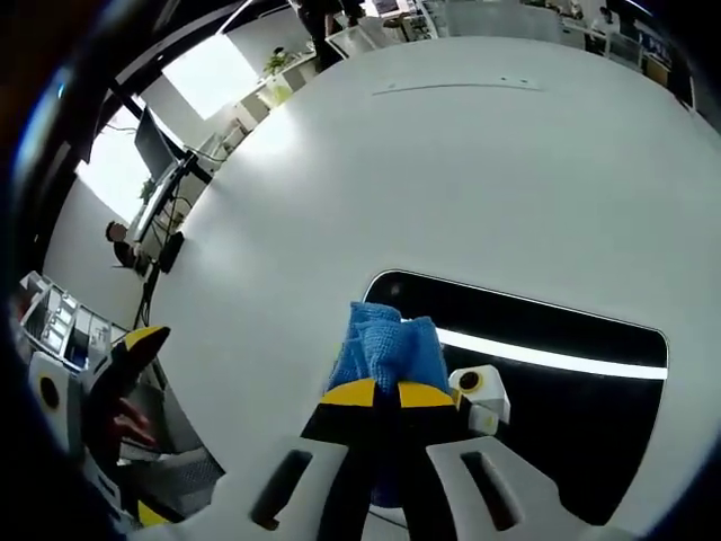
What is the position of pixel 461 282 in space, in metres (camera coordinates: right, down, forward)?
(0.057, 0.005, 0.145)

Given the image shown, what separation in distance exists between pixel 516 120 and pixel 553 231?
6.34 inches

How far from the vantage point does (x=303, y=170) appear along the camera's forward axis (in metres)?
0.277

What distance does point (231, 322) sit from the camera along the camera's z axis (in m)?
0.211

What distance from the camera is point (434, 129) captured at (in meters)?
0.225

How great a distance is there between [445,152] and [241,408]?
306 millimetres

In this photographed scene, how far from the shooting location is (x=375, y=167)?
227 mm

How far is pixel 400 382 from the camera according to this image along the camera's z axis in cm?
9.7

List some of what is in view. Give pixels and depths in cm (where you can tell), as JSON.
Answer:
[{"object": "cleaning cloth", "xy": [389, 344], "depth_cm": 10.7}, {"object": "mirror", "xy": [563, 327]}]

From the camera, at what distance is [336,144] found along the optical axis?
278 millimetres

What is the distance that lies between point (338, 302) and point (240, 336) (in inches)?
4.41

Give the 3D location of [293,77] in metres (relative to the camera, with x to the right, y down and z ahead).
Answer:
(-1.222, -3.038, 2.557)

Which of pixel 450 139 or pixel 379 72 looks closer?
pixel 450 139

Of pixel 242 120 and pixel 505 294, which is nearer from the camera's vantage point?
pixel 505 294

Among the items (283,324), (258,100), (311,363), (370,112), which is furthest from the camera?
(258,100)

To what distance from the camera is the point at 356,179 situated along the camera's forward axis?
0.749ft

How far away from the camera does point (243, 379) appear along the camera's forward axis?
176mm
